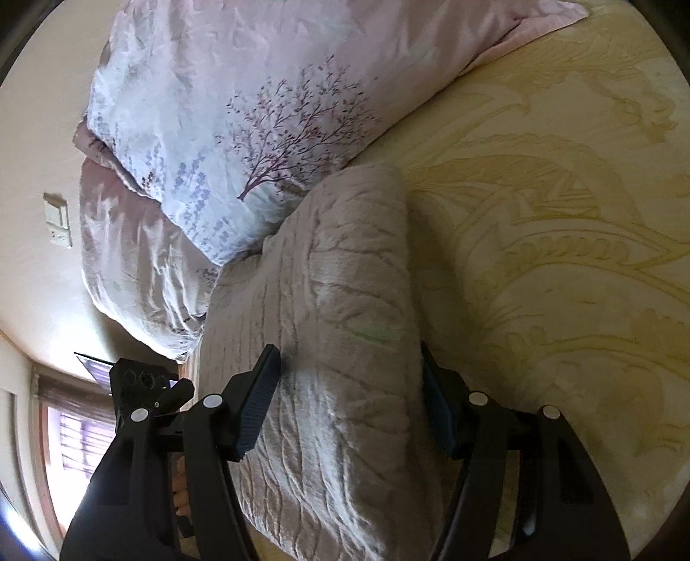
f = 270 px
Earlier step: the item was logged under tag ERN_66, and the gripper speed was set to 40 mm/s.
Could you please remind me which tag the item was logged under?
The item was logged under tag ERN_66.
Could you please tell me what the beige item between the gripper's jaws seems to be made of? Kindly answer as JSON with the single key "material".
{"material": "fabric"}
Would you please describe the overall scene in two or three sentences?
A black gripper is positioned around a bunched-up beige item with a ridged texture, on a surface with a yellow swirling pattern. Pillows with printed plant designs lie beyond it. On the left, there are a pale wall with switches, a bright window and part of a hand with another black device.
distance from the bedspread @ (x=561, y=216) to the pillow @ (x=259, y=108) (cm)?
18.5 cm
